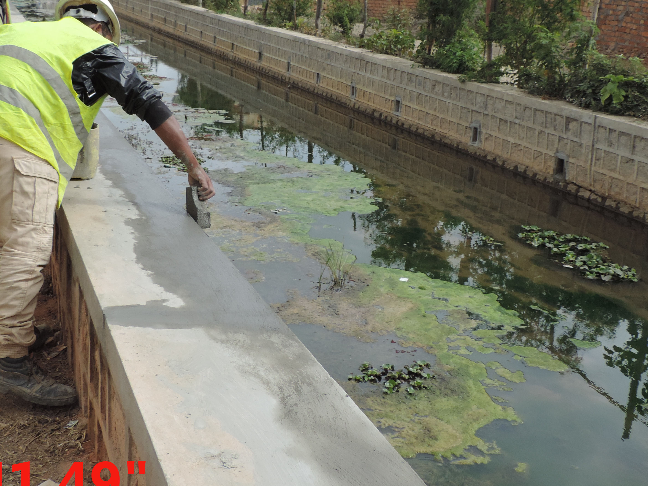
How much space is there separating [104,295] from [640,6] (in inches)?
455

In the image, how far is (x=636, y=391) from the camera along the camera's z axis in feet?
15.8

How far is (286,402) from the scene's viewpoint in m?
2.22

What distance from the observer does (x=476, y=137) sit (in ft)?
31.6

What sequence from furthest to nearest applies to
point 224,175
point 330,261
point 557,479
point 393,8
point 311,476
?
1. point 393,8
2. point 224,175
3. point 330,261
4. point 557,479
5. point 311,476

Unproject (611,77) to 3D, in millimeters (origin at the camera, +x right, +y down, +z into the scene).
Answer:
(2954, -1711, 7617)

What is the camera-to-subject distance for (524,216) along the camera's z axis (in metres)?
7.74

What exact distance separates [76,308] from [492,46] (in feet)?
29.4

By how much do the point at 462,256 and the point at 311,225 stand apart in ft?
4.71

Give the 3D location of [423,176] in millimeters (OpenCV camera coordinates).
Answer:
(1214, -829, 9097)

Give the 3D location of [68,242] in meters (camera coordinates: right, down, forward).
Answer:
(-1.15, 0.00, 3.31)

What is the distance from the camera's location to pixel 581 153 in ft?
26.2

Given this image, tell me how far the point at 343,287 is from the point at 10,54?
3451 millimetres

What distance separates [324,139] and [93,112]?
7.94 m

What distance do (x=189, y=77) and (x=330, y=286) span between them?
11.2 metres

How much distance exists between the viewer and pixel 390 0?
19360 mm

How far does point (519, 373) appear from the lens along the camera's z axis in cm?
482

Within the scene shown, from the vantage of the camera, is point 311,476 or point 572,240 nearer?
point 311,476

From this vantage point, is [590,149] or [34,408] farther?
[590,149]

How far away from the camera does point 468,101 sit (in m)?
9.70

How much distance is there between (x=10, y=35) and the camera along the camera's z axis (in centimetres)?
278

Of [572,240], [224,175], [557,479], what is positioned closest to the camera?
[557,479]

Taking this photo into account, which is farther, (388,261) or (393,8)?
(393,8)
